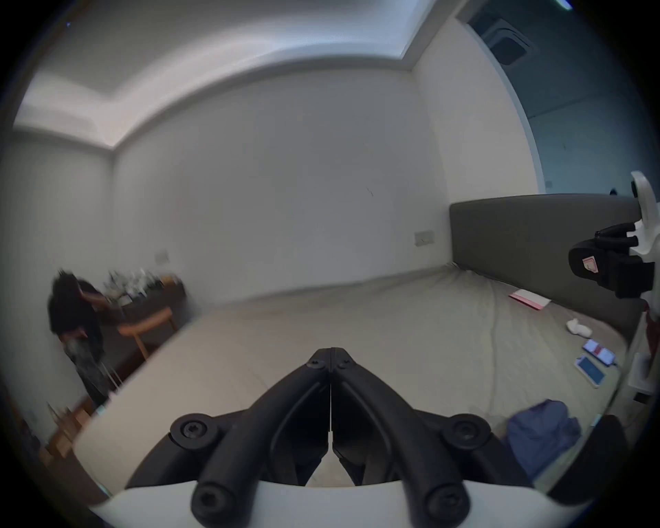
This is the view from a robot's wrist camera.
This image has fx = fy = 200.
how far is the point at (469, 154) from the point at (364, 257) in real life
(in meters) No need to be exact. Leave out the unit.
1.1
Which is closer: the point at (207, 157), the point at (469, 154)?
point at (469, 154)
the point at (382, 376) further than 0.21 m from cam
Yes.
Find the distance between the point at (278, 284) and the camera. (in meters) No need to be exact. Leave out the unit.
1.4
camera to the point at (196, 206) distance pls
(in meters) No need to be exact. Leave out the unit.
1.2
If I drew a straight line from the point at (278, 284) to the point at (196, 206), how long would it be? (in meters) No need to be exact. Leave out the unit.
0.9
What is the direct line distance between the point at (207, 157) and the point at (382, 376)? (in meters) No need to be exact. Leave out the unit.
1.7
